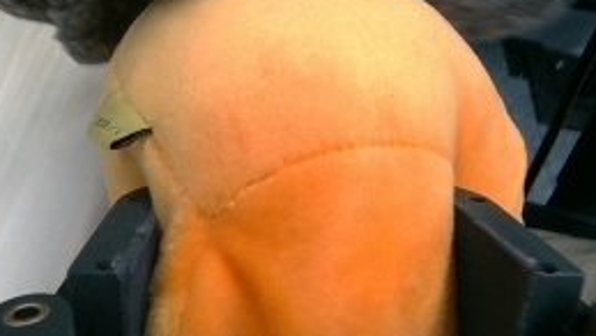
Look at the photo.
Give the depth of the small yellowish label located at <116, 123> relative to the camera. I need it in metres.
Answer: approximately 0.090 metres
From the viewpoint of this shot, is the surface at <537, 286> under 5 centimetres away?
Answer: no
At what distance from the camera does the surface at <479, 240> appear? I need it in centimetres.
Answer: approximately 8.5 centimetres
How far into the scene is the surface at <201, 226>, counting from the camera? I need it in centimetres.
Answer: approximately 8.1 centimetres
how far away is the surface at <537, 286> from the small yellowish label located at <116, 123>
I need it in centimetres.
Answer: approximately 7.4 centimetres
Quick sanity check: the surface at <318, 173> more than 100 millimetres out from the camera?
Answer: no
